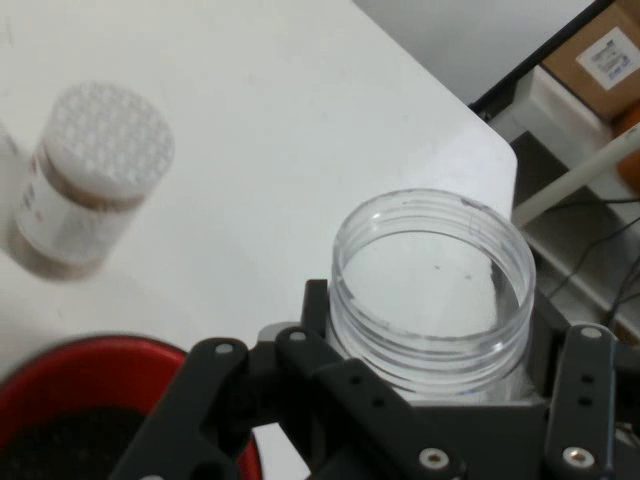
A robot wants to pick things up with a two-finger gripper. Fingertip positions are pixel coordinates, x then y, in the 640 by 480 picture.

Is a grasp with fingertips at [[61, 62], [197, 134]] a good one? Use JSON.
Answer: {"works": false, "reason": "misses"}

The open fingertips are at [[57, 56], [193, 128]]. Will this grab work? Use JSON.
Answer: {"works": false, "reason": "misses"}

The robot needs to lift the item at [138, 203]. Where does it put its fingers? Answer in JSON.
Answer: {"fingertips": [[22, 123], [168, 201]]}

